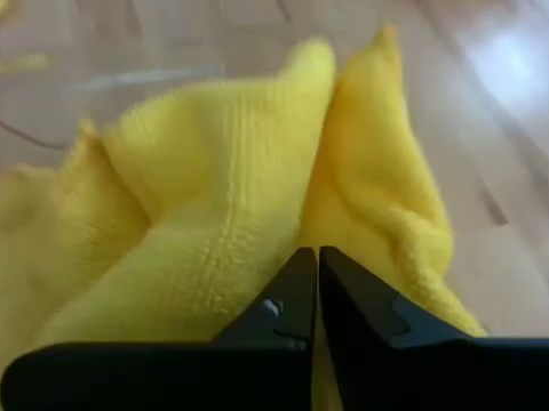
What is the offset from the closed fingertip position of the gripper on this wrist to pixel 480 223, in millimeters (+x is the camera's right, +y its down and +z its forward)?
(103, -8, 99)

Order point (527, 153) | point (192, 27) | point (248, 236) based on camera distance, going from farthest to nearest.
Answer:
point (192, 27), point (527, 153), point (248, 236)

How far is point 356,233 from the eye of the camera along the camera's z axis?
0.345ft

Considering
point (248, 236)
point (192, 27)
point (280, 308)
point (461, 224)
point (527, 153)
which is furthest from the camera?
point (192, 27)

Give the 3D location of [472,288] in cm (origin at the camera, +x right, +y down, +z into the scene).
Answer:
(10.4, 4.4, 19.1)

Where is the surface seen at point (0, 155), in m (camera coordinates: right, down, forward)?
(-0.147, -0.027, 0.205)

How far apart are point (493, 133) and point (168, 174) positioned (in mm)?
223

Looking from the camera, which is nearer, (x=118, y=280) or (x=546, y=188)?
(x=118, y=280)

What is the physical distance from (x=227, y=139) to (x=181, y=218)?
0.02 meters

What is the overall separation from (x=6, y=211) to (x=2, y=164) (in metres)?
0.10

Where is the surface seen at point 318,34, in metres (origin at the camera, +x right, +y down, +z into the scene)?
(0.032, -0.122, 0.263)

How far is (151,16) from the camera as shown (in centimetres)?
25.9

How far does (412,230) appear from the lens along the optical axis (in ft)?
0.32

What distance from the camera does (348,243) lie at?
105 millimetres

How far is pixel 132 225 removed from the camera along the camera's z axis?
0.360 feet

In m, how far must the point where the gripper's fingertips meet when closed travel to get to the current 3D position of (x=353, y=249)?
0.01

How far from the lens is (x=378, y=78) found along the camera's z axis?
0.10m

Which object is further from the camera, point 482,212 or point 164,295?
point 482,212

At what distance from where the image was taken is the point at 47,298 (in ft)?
0.37

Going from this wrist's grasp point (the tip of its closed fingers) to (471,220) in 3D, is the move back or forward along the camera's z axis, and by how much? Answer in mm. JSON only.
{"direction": "forward", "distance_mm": 100}

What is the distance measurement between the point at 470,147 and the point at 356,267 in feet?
0.60

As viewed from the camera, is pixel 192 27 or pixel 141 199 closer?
pixel 141 199

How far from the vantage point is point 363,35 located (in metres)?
0.27

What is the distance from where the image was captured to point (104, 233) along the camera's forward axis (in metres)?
0.11

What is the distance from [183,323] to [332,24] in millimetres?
251

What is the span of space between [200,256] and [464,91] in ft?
0.78

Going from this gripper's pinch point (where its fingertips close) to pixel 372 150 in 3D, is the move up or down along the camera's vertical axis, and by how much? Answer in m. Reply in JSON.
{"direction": "up", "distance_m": 0.034}
